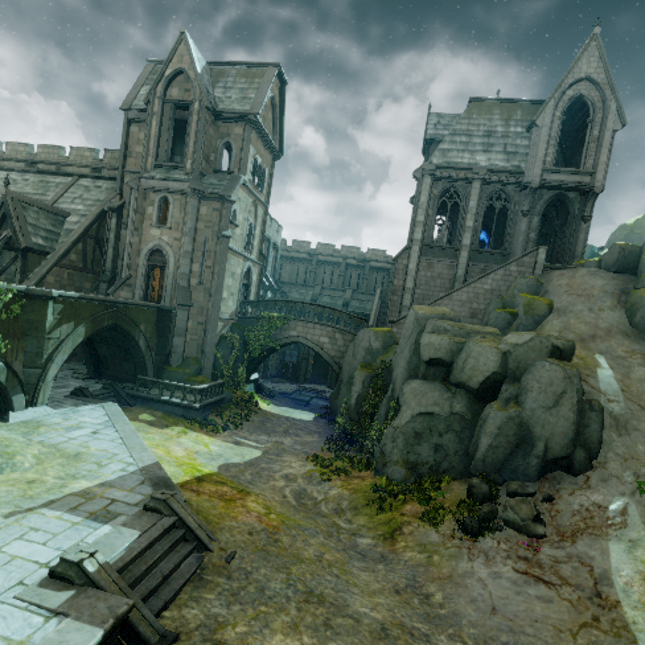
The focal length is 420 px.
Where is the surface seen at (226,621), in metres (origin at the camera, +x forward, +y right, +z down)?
(7.92, -1.92, 5.98)

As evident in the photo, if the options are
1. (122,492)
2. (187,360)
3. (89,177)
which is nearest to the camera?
(122,492)

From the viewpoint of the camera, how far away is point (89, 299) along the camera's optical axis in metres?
18.6

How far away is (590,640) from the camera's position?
932cm

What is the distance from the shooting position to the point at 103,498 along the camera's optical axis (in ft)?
33.8

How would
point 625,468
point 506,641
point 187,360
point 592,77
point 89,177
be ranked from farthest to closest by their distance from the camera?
point 89,177 → point 592,77 → point 187,360 → point 625,468 → point 506,641

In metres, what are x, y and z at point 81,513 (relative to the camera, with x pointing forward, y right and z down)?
(9.42, -5.72, 4.54)

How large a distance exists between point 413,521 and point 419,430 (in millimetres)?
4651

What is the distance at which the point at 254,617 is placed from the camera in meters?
8.19

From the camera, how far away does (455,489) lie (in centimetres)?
1550

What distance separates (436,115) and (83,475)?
3664cm

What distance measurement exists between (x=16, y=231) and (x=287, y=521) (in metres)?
23.4

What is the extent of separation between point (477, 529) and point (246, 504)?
7.33 m

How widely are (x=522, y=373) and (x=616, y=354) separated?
638 cm

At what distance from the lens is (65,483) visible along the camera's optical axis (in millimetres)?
10813

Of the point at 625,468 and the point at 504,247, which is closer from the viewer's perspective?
the point at 625,468

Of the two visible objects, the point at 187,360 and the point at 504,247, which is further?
the point at 504,247

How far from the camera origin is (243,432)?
73.7 feet

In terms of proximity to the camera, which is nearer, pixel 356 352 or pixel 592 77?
pixel 356 352

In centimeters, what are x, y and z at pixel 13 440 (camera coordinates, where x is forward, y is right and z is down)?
(1269, -982, 378)

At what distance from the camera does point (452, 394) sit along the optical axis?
18175 mm

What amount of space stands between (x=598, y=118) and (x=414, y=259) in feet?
46.1

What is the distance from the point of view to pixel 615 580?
1077cm
